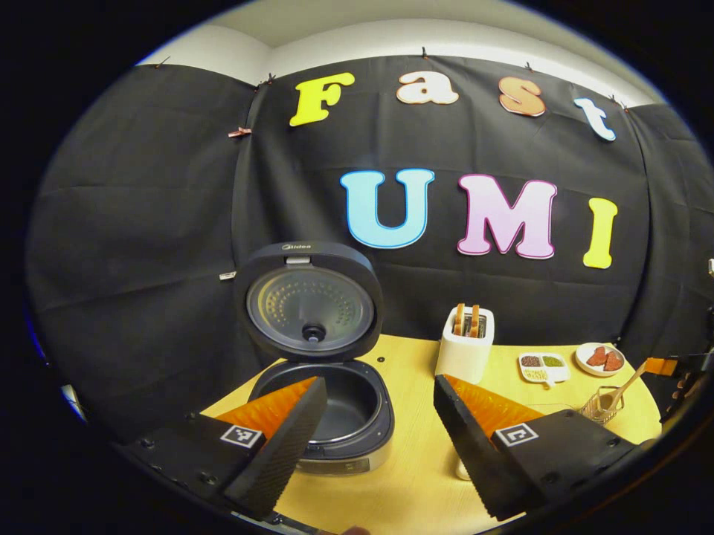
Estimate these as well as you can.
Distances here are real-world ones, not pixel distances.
- Length of the straight line joining pixel x=417, y=305 and pixel x=431, y=446? Tell me briefly.
- Estimated: 552 millimeters.
- How far is the rice cooker near x=352, y=404 from where the picture was taken? Tell me briefly.
- Somewhere near 396 millimeters.
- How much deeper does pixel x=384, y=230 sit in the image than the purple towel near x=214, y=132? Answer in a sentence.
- There isn't a purple towel in this view.
